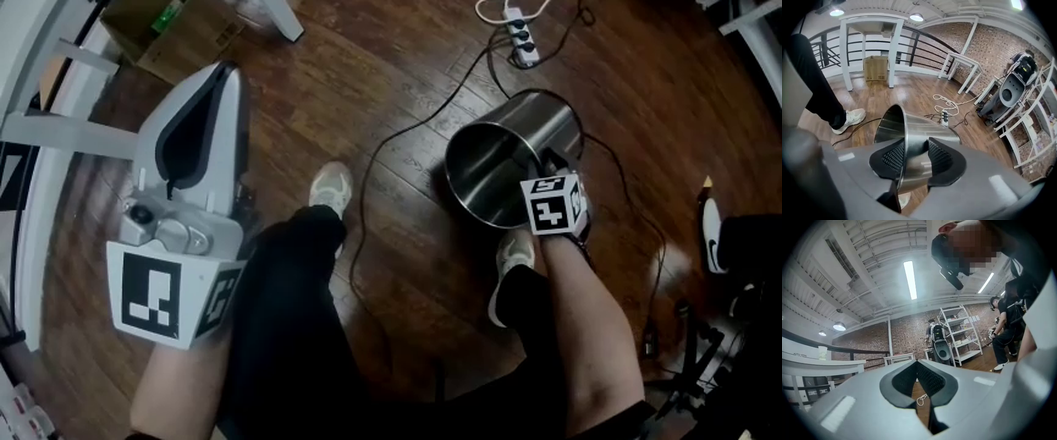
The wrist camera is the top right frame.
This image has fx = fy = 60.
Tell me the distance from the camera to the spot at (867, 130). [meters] In camera coordinates, the spot at (867, 130) has a depth of 0.344 meters.
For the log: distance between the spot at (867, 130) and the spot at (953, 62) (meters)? The distance from the spot at (867, 130) to the spot at (953, 62) is 2.696 meters.
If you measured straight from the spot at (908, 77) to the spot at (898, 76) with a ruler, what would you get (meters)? The segment joining the spot at (908, 77) and the spot at (898, 76) has a length of 0.179 meters.
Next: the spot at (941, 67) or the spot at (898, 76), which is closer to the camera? Of the spot at (941, 67) and the spot at (898, 76), the camera is closer to the spot at (898, 76).
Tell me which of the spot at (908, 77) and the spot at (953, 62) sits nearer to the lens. Comparing the spot at (908, 77) with the spot at (953, 62), the nearer to the camera is the spot at (908, 77).
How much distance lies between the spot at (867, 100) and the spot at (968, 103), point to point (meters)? Taking depth into account, the spot at (867, 100) and the spot at (968, 103) are 1.559 meters apart.
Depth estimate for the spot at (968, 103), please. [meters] Looking through the camera, the spot at (968, 103) is about 1.093 meters away.
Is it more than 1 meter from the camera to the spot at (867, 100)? no
